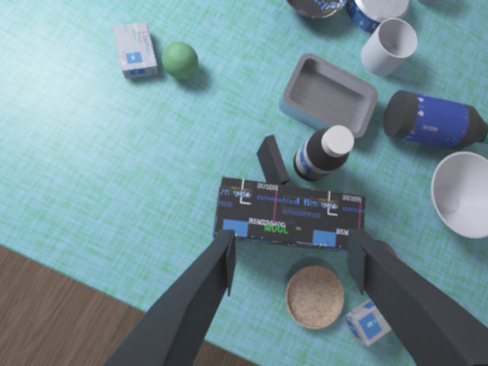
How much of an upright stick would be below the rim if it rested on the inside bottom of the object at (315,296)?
1.0 centimetres
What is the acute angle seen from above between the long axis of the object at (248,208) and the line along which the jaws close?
6 deg
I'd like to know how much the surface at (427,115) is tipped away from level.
16 deg
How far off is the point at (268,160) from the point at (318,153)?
5.7 centimetres
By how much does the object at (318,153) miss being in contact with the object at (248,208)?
2.6 centimetres
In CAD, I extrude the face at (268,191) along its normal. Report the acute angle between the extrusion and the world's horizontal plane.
90 deg
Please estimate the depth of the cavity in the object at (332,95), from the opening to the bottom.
2.0 centimetres
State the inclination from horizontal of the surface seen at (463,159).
58 deg
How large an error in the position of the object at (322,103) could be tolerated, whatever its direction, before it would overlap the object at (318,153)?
2.2 centimetres
